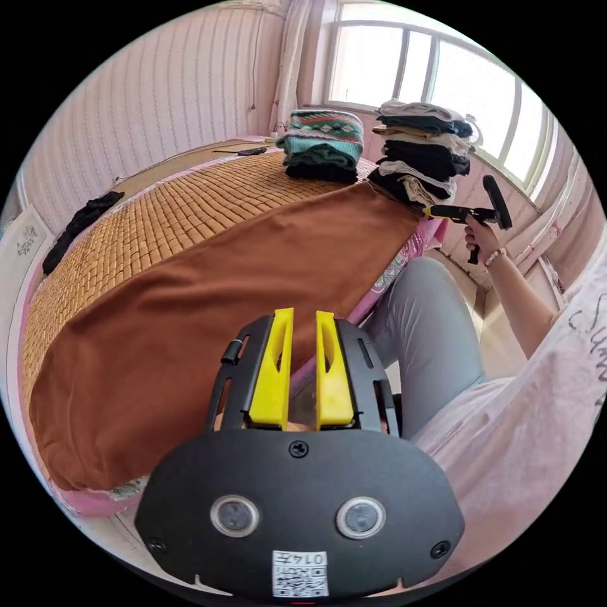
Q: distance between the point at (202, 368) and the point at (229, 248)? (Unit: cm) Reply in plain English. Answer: The point at (202, 368) and the point at (229, 248) are 20.9 cm apart.
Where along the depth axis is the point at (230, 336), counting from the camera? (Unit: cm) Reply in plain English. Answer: The camera sees the point at (230, 336) at a depth of 21.4 cm.
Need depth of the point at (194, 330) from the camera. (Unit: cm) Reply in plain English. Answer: The range from the camera to the point at (194, 330) is 20.8 cm.
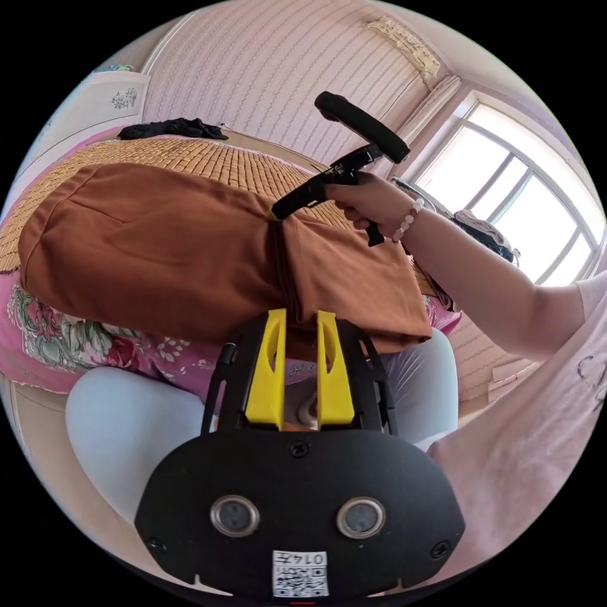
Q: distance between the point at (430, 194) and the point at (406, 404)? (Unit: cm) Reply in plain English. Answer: The point at (430, 194) and the point at (406, 404) are 232.0 cm apart.
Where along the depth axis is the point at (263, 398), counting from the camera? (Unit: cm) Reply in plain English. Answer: The camera sees the point at (263, 398) at a depth of 6.6 cm.
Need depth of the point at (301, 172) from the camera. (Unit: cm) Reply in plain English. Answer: The range from the camera to the point at (301, 172) is 79.1 cm.
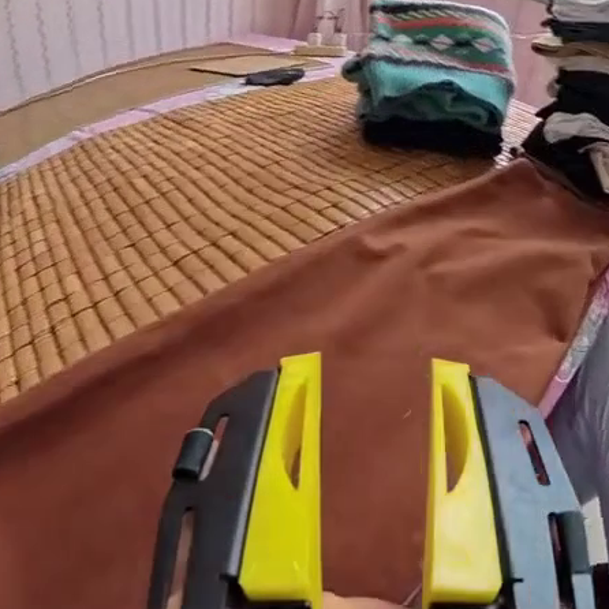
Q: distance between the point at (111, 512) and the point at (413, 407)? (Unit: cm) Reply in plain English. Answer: The point at (111, 512) and the point at (413, 407) are 23.4 cm apart.
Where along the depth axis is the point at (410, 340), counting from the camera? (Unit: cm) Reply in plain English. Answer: The camera sees the point at (410, 340) at a depth of 32.6 cm.
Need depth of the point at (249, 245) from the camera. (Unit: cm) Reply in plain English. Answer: The range from the camera to the point at (249, 245) is 45.3 cm.
